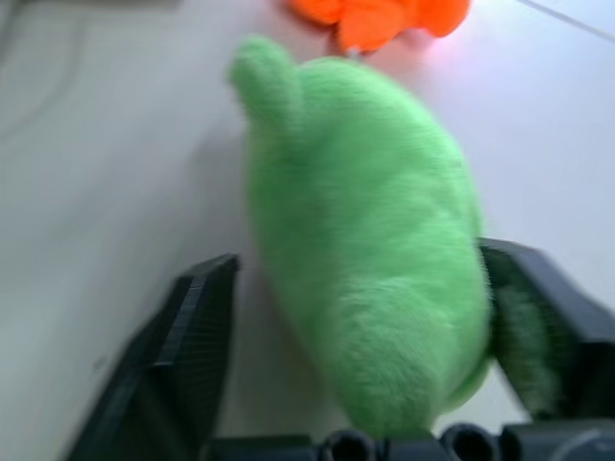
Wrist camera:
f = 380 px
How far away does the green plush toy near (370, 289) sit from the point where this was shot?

71 millimeters

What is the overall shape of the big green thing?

It is a rounded, roughly oval shape with a small nub sticking out near the top.

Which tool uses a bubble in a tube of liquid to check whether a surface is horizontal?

a spirit level

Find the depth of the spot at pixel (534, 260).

78 millimeters

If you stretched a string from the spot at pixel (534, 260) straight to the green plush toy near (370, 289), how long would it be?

37 millimeters

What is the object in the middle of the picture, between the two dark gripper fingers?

a green plush toy

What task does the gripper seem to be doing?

picking up a soft toy

